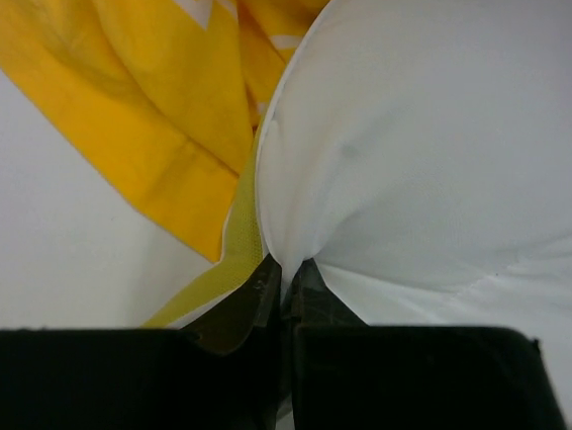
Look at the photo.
viewer distance to the surface at x=89, y=215 ... 8 inches
viewer distance to the surface at x=251, y=96 ... 7 inches
viewer distance to the surface at x=23, y=2 ... 7 inches
viewer distance to the surface at x=126, y=46 ... 6 inches
viewer distance to the surface at x=466, y=251 ... 8 inches
